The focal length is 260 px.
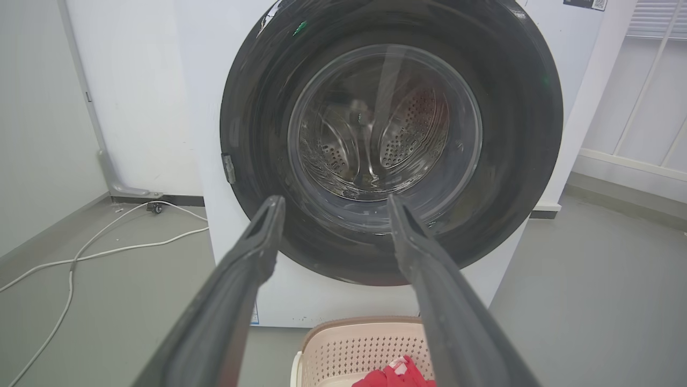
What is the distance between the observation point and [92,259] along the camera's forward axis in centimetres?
84.4

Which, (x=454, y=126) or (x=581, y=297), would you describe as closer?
(x=454, y=126)

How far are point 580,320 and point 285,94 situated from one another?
0.981m

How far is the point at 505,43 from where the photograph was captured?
0.321 m

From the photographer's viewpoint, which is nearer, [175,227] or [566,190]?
[175,227]

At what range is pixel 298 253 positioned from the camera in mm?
479

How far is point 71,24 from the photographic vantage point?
84.0 centimetres

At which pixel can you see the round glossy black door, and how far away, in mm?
(388,134), 486 mm

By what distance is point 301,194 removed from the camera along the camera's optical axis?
1.561 feet

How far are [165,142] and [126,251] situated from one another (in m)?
0.422

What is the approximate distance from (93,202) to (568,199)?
2229 mm

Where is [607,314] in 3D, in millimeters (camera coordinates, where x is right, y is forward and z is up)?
(788, 737, -378)

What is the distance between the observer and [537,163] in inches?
14.90

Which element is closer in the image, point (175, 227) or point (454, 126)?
point (454, 126)

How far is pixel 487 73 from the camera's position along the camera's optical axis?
0.351m

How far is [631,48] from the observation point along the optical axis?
1.204 metres

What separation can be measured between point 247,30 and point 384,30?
0.190 m

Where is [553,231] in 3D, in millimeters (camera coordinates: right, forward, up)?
(914, 1113, -197)
